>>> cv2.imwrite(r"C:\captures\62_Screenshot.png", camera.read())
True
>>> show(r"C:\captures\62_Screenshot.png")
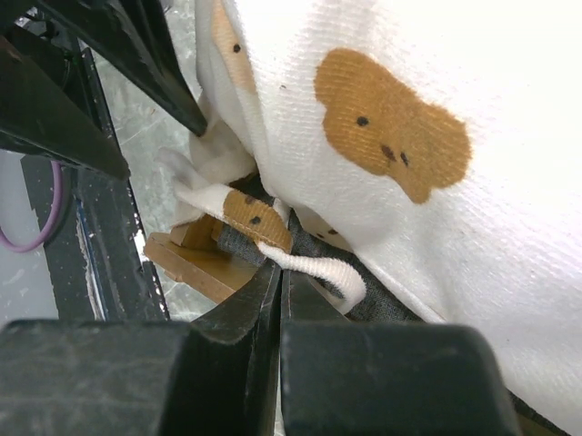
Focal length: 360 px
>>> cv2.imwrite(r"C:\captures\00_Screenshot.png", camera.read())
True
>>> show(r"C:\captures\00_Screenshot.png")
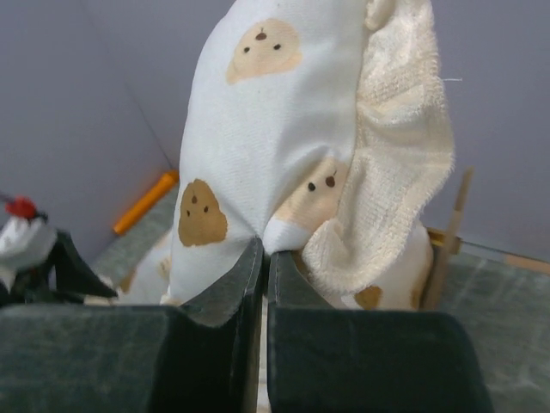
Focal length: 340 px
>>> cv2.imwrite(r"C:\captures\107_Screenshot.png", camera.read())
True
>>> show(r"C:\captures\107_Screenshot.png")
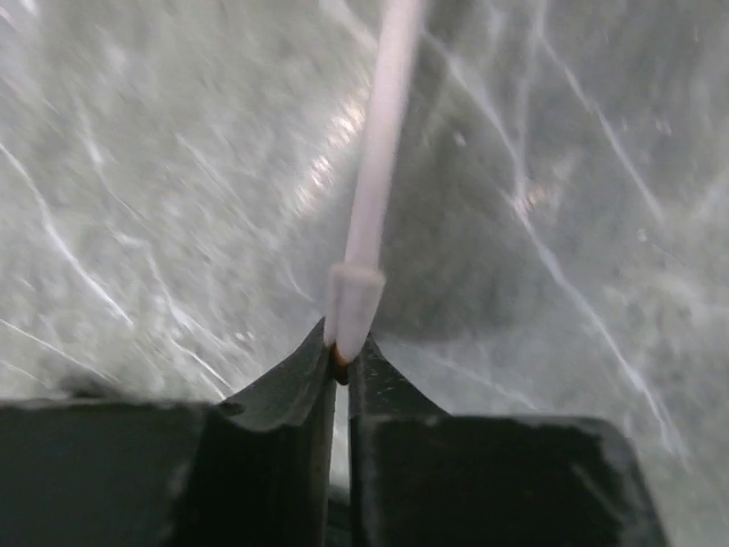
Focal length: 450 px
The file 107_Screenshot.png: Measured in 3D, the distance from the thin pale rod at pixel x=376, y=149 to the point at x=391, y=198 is 15 millimetres.
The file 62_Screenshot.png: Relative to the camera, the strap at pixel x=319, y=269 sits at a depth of 116 millimetres.
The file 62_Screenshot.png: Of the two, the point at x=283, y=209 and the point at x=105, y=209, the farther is the point at x=105, y=209.
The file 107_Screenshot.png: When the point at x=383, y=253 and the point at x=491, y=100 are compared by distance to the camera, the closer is the point at x=491, y=100.
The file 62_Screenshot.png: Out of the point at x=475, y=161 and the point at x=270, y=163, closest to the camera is the point at x=475, y=161.
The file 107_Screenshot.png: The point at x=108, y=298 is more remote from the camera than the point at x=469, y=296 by 26 millimetres.
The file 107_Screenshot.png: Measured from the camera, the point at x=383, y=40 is 113 millimetres away.
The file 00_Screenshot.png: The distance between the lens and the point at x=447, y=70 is 448 millimetres.
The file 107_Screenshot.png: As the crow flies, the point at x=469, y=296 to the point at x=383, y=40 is 77 millimetres.
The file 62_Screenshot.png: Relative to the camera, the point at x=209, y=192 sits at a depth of 139 millimetres.
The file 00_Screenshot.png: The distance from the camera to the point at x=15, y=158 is 666 millimetres.
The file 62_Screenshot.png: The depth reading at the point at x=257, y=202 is 128 millimetres.
